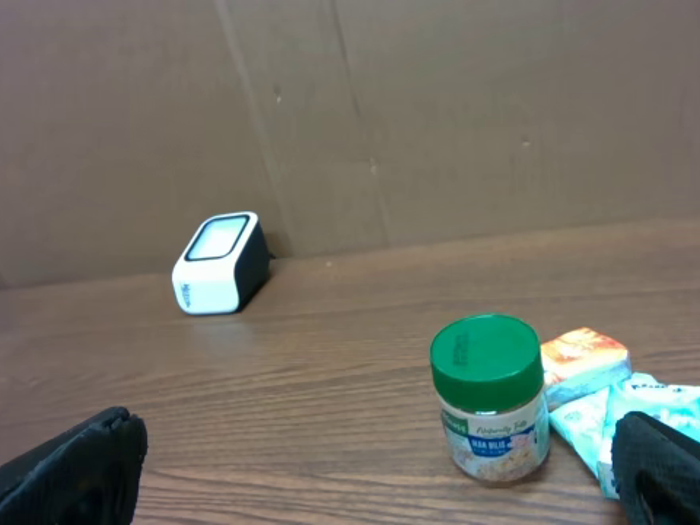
<question>Find the depth of the surface at [70, 279].
A. 90.6 cm B. 195.1 cm C. 420.4 cm</question>
<answer>A. 90.6 cm</answer>
<question>Relative to the camera, is the surface at [35, 394] farther off than the surface at [572, 288]?
A. Yes B. No</question>
<answer>A. Yes</answer>
<question>how much farther is the surface at [18, 309] compared to the surface at [605, 251]
A. 51.9 cm B. 16.6 cm C. 91.8 cm D. 29.3 cm</question>
<answer>D. 29.3 cm</answer>
<question>The surface at [598, 426] vs the surface at [85, 404]: is the first one farther from the camera?
A. Yes B. No</question>
<answer>B. No</answer>
<question>Please estimate how far the surface at [70, 279] lies from the surface at [598, 426].
A. 27.5 cm B. 166.8 cm C. 50.2 cm D. 91.5 cm</question>
<answer>D. 91.5 cm</answer>
